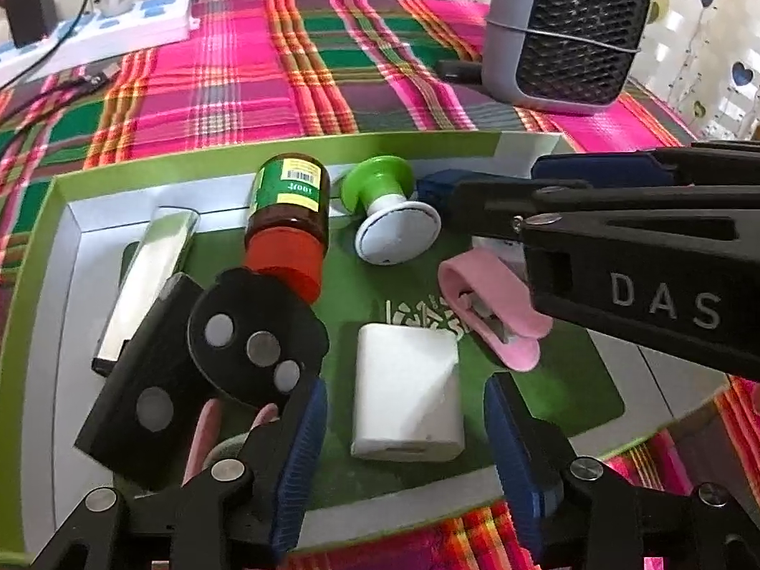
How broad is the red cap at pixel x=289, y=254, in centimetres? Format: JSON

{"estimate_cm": 1.8}

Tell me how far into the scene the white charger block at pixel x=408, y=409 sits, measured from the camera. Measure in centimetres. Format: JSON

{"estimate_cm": 12.2}

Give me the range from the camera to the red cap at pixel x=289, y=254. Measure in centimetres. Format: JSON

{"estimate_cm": 13.9}

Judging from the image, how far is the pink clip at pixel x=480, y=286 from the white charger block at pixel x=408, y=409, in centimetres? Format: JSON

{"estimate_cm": 5.2}

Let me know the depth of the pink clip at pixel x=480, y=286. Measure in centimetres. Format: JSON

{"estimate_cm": 15.1}

